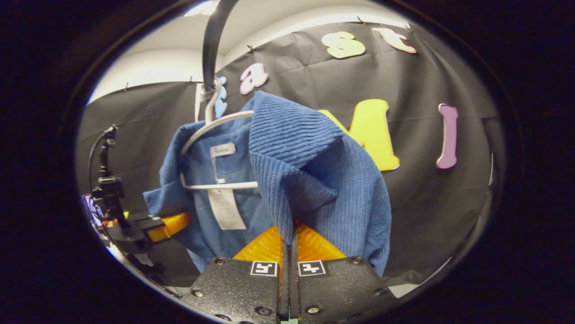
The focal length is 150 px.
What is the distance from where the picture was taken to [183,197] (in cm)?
21.6

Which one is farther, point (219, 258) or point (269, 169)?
point (269, 169)

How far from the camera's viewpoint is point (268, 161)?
10.2 centimetres

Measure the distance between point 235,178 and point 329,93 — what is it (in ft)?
1.793

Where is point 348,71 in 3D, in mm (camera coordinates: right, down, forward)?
(269, -476, 472)

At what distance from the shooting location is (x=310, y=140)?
10.7 cm

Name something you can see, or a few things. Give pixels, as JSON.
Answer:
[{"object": "hanger", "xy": [209, 125]}, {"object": "jacket", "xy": [314, 180]}]

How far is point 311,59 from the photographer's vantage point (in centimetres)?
54.7

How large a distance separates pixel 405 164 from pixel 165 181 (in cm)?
68.5

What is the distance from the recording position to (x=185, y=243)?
7.65 inches

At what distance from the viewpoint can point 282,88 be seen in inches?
24.67

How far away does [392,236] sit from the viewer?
0.459 meters

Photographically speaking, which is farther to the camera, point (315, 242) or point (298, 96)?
point (298, 96)

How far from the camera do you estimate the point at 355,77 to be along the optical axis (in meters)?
0.464

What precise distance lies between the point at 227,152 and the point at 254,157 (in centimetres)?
10.8

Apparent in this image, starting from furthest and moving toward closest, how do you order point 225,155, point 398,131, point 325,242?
point 398,131, point 225,155, point 325,242

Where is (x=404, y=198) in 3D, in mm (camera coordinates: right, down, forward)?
(461, 147, 424)

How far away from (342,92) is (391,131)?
0.873 ft
